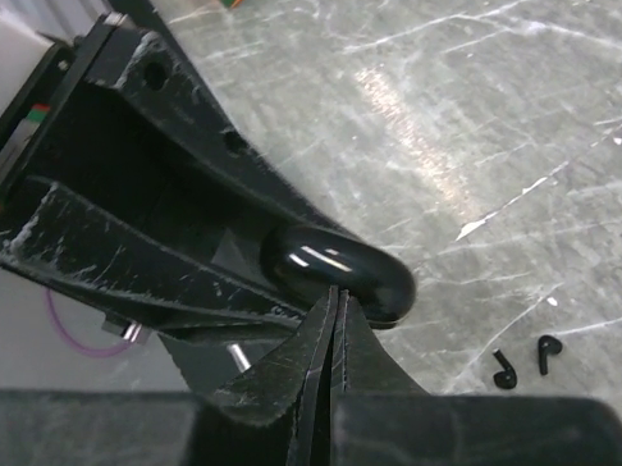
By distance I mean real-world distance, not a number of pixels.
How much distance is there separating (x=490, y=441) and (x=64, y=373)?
20.13 inches

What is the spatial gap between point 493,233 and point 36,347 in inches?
16.63

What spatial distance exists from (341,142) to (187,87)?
301 mm

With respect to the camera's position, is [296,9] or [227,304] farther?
[296,9]

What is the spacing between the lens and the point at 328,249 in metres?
0.160

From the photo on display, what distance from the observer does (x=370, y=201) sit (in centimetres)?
43.2

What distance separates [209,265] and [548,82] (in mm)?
367

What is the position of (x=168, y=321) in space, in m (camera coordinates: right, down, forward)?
(-0.051, 0.032, 0.187)

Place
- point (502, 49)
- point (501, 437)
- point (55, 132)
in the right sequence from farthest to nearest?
point (502, 49) → point (55, 132) → point (501, 437)

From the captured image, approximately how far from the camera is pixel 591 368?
37.0cm

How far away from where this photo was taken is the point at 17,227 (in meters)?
0.126

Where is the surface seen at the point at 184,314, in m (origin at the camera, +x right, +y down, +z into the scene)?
(-0.045, 0.029, 0.185)

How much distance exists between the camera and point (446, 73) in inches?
17.03

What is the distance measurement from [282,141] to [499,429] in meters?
0.440

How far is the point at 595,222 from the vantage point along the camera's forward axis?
1.264 feet

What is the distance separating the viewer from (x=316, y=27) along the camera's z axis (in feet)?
1.535

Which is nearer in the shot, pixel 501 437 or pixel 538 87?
pixel 501 437

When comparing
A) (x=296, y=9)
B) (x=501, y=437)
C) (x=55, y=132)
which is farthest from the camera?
(x=296, y=9)

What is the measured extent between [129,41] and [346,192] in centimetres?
30.7

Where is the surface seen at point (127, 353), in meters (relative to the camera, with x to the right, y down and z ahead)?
(-0.162, 0.108, 0.459)

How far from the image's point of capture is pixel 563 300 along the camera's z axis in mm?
383

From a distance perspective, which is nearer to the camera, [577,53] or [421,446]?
[421,446]

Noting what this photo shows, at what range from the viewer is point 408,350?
1.330 feet
